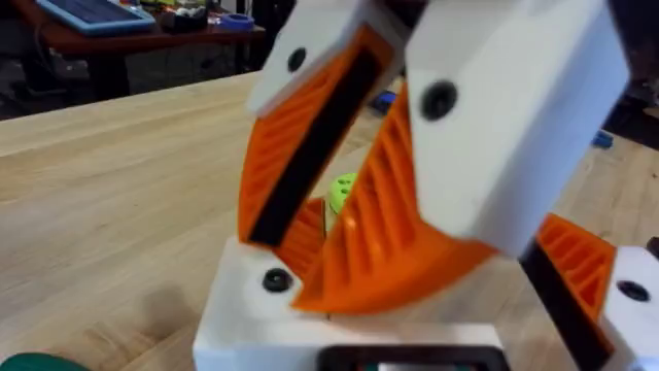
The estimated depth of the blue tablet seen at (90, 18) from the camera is 947 mm.
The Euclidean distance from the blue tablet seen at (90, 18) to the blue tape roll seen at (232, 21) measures 467 mm.
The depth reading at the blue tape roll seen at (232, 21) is 1296 mm.
